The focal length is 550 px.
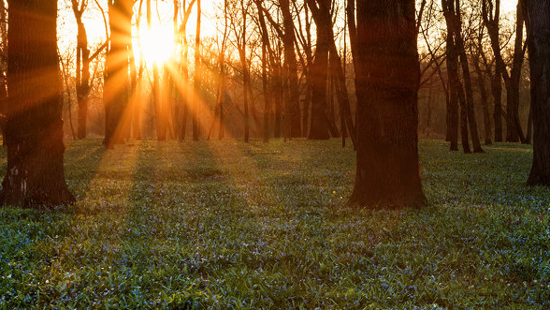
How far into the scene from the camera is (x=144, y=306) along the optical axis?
5025 millimetres

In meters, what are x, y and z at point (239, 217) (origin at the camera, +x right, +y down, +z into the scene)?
(-0.54, 1.07, 9.45)

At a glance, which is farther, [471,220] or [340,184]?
[340,184]

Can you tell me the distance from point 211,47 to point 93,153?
29009 mm

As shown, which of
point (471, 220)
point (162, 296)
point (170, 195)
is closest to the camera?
point (162, 296)

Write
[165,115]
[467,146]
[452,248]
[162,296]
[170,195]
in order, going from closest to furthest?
[162,296]
[452,248]
[170,195]
[467,146]
[165,115]

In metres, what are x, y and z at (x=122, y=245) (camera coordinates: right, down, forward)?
(-1.91, 1.18, 7.42)

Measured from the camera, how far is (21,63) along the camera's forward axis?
36.1 feet

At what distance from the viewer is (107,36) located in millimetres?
40746

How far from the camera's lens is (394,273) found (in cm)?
576

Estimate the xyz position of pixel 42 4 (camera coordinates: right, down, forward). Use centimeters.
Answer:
(-420, -278, 1113)

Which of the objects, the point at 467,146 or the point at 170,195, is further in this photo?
the point at 467,146

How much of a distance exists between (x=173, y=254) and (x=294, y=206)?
3.94m

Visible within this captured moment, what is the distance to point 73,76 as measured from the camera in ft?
154

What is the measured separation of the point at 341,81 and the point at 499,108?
17.1 meters

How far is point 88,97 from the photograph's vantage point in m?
46.5

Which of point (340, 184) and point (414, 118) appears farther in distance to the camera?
point (340, 184)

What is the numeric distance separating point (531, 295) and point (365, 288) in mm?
1643

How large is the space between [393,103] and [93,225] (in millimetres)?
5241

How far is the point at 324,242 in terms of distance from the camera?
23.8 ft

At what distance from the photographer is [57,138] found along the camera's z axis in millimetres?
11235

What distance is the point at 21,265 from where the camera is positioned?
6569 mm

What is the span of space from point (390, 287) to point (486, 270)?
1337 millimetres
